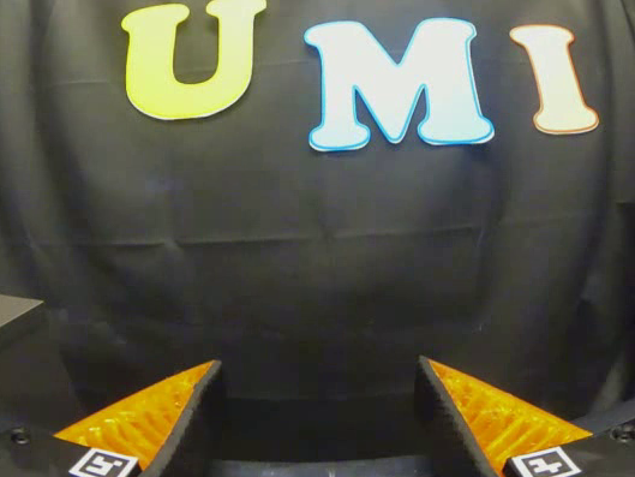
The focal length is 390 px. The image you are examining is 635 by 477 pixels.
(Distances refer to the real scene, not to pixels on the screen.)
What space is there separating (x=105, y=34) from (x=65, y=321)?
729mm

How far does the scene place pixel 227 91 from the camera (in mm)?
703

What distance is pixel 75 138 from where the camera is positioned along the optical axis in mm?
677

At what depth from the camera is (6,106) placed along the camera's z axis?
609mm

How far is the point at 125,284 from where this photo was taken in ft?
2.418

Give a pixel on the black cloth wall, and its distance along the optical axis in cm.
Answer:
(318,272), 74.0 cm

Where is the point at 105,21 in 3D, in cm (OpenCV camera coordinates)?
(-48.5, -54.7, 65.6)

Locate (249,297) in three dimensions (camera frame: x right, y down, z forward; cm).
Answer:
(-13.3, 13.2, 75.1)

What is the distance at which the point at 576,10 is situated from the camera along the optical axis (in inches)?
25.64

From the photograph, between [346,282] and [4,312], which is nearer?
[4,312]

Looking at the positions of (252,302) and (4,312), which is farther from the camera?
(252,302)

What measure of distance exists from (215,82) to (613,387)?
1.265m

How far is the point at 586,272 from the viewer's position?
74.4cm

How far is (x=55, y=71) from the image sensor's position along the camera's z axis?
25.25 inches

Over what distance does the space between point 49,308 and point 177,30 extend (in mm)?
740

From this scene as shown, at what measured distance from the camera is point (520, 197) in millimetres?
711

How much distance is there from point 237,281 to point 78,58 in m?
0.657

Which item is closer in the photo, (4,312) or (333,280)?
(4,312)
